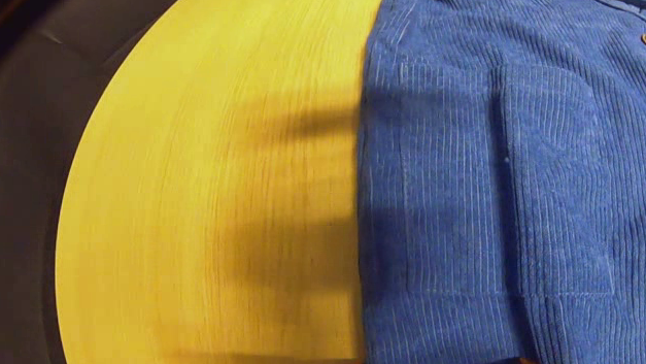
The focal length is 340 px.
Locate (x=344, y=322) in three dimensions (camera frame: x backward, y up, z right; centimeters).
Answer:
(-14.7, -7.6, 0.7)

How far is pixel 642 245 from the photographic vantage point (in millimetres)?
96

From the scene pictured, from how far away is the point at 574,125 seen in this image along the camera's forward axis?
0.13 metres

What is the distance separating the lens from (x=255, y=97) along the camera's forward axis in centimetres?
22.1

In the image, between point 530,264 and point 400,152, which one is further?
point 400,152

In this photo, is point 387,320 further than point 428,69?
No

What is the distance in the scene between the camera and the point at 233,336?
0.552 ft

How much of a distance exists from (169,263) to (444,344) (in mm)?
181

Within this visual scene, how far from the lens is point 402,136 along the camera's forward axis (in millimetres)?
161

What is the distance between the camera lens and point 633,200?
0.11 m

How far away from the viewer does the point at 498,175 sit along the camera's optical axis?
135 millimetres

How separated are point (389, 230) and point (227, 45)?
241 millimetres

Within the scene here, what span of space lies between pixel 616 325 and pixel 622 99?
144 mm

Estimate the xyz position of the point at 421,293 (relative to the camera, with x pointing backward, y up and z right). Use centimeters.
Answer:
(-12.7, -5.3, 4.1)

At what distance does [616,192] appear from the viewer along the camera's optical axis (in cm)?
11.4

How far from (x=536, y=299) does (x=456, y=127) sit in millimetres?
100

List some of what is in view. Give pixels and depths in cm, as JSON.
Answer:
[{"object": "blue corduroy garment", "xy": [566, 189], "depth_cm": 12.0}, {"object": "yellow wooden table", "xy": [205, 209], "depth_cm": 20.2}]
